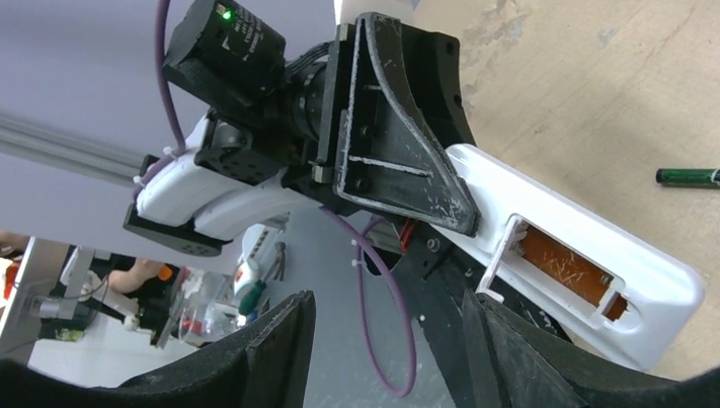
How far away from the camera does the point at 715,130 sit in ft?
0.811

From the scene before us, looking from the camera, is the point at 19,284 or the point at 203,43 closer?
the point at 203,43

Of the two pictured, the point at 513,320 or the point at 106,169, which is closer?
the point at 513,320

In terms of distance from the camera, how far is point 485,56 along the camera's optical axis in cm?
45.8

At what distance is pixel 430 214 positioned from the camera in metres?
0.219

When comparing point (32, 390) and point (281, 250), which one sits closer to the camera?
point (32, 390)

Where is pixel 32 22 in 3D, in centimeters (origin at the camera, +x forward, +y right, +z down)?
(56.6, -39.5, -21.9)

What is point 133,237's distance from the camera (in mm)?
867

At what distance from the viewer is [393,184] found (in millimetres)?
239

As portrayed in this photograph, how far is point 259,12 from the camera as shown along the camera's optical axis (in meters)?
0.621

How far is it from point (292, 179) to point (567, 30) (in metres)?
0.275

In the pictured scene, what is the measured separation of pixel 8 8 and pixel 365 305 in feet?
1.786

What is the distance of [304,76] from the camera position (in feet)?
0.954

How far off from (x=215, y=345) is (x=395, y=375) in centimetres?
37.0

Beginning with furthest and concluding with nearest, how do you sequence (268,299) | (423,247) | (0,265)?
(0,265) → (268,299) → (423,247)

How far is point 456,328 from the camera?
0.375 meters

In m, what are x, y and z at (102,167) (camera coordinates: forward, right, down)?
(0.668, -0.372, -0.053)

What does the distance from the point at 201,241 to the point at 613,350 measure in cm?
44.4

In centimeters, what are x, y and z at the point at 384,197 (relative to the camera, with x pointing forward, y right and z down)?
(24.4, 1.4, -0.3)

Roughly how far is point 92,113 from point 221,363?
2.222 ft

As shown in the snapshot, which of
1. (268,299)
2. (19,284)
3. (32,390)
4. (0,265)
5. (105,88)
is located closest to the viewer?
(32,390)

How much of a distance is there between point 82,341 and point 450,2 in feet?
9.391

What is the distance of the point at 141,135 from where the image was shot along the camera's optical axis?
673 millimetres
